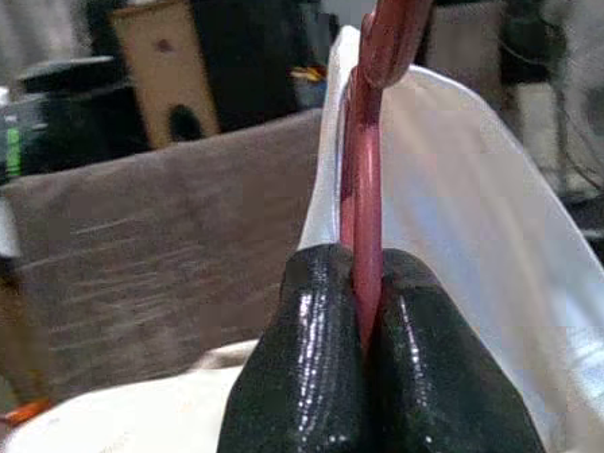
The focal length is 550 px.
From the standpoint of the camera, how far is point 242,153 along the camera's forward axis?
1.957 ft

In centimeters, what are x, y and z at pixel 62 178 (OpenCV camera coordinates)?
(-24.1, -4.8, 54.9)

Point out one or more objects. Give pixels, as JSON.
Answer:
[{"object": "smooth red hanger", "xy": [370, 184]}]

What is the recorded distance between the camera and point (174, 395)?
31.0 cm

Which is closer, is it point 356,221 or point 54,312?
point 356,221

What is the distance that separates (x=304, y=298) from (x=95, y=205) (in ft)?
1.720

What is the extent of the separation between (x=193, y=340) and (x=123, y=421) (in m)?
0.288

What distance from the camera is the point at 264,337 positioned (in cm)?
7.2

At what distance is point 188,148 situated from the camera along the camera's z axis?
0.591m

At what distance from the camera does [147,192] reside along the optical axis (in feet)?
1.869

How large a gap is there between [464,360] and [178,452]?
0.810ft

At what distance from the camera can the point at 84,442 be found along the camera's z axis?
0.281 metres

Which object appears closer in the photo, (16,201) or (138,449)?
(138,449)

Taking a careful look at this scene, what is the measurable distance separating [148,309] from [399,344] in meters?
0.528

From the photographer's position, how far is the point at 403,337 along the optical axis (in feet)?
0.225

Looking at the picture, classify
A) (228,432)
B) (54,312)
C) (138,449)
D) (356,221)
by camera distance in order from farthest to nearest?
(54,312)
(138,449)
(356,221)
(228,432)

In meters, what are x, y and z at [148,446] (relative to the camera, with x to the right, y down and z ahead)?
(-0.077, 0.111, 0.277)

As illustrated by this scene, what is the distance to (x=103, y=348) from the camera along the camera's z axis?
54.4 centimetres
